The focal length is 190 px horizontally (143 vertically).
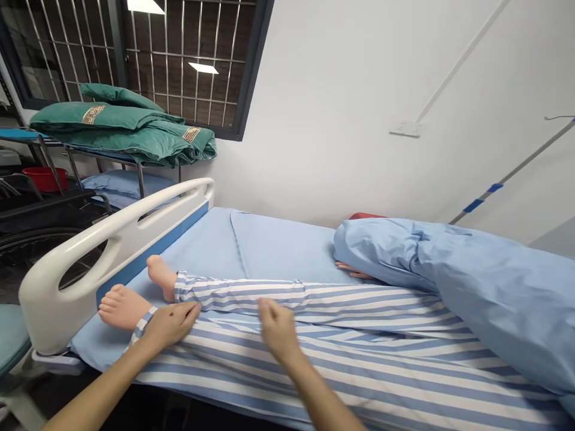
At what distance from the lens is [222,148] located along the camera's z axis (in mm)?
1262

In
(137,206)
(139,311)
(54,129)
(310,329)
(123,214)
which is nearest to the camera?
(139,311)

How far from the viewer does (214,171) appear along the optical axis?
1324 millimetres

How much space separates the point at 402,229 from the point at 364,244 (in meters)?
0.14

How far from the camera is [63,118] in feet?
2.16

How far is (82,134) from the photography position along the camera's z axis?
749 mm

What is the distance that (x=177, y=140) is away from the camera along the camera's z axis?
872mm

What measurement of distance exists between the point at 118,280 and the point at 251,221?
662 mm

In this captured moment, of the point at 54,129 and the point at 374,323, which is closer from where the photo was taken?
the point at 374,323

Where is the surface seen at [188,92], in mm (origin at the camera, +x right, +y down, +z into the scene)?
(-968, -1629, 1649)

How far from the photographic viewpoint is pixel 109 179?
1.05 metres

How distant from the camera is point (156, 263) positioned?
0.38 metres

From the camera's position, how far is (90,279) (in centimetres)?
31.4

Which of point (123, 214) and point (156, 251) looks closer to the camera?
point (123, 214)

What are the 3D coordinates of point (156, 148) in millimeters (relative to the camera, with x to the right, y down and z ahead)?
(-615, -424, 755)

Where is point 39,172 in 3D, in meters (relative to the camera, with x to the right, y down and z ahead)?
(-1.778, -0.417, 0.941)

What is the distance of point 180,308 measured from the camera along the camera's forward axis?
0.32 meters

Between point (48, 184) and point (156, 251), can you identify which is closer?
point (156, 251)

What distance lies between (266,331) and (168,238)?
51.0cm

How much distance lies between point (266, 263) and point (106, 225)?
52.8 cm

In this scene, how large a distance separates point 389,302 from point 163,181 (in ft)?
5.00

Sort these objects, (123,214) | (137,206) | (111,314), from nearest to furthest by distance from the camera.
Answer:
(111,314) → (123,214) → (137,206)

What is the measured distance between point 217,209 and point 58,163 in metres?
1.62
